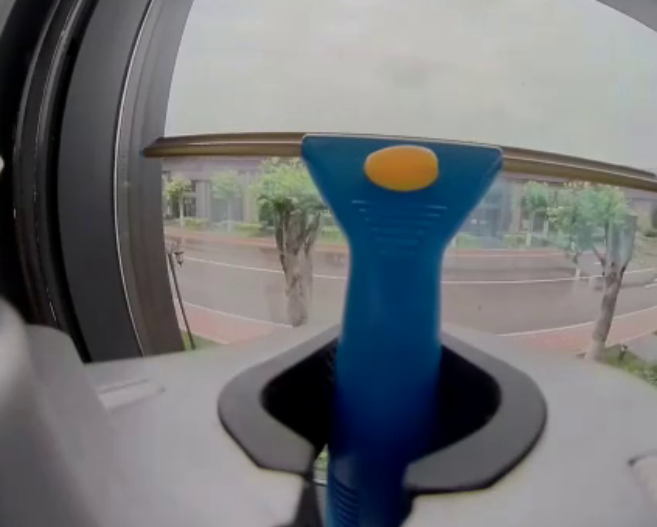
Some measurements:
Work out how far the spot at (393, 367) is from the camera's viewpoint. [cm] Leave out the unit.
7.7
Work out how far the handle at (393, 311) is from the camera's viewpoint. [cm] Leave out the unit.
8.0
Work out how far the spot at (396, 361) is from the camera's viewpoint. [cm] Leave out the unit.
7.8
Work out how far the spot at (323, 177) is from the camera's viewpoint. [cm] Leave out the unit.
9.2
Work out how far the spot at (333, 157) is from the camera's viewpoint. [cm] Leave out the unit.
9.1
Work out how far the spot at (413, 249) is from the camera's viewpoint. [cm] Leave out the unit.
8.0
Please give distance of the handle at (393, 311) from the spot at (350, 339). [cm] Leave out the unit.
1.8
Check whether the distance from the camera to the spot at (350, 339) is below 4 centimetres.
No
